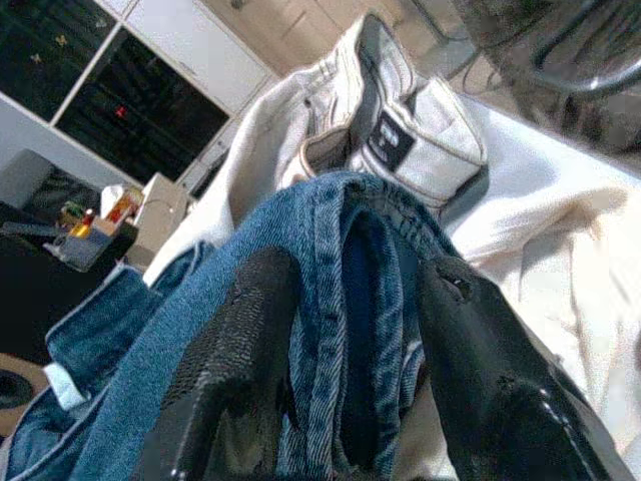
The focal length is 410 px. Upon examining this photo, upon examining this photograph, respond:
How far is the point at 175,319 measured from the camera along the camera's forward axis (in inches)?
5.10

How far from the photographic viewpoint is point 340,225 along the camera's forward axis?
0.100 metres

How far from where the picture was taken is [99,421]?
0.138 meters

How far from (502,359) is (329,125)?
29.5 cm

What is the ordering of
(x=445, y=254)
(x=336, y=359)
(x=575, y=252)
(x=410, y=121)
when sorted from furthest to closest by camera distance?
(x=410, y=121), (x=575, y=252), (x=445, y=254), (x=336, y=359)

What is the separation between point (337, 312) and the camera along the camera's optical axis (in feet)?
0.302

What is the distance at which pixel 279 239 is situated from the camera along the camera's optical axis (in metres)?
0.106

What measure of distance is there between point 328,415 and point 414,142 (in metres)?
0.162

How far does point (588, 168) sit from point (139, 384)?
21.1 centimetres

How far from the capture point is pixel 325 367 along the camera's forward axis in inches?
3.59

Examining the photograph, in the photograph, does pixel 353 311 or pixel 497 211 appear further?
pixel 497 211

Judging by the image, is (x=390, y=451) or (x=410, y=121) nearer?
(x=390, y=451)

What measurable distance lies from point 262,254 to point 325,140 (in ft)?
0.560

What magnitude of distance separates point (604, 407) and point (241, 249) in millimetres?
110

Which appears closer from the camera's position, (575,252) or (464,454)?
(464,454)

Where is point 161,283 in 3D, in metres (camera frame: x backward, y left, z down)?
(-0.252, 0.100, 0.024)

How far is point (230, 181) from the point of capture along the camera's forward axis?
27.3 cm

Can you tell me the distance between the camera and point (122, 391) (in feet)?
0.440

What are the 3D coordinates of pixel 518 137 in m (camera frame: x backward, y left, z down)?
(-0.237, -0.114, -0.062)

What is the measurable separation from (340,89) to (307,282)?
0.897 ft

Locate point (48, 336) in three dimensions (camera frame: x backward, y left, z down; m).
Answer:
(-0.206, 0.140, 0.047)

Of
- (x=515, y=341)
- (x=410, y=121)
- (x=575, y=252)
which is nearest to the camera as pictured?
(x=515, y=341)

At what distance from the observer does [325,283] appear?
94 millimetres
